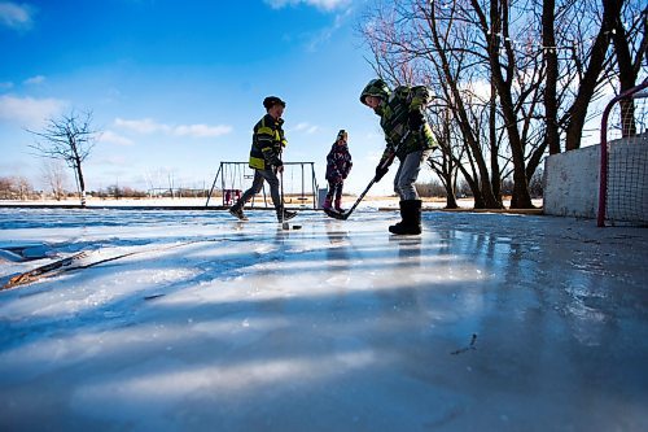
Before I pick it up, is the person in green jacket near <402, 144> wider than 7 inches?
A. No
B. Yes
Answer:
B.
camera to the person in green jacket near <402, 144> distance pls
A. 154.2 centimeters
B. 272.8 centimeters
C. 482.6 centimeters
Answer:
B.
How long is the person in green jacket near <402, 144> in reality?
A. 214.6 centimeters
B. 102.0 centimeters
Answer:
B.
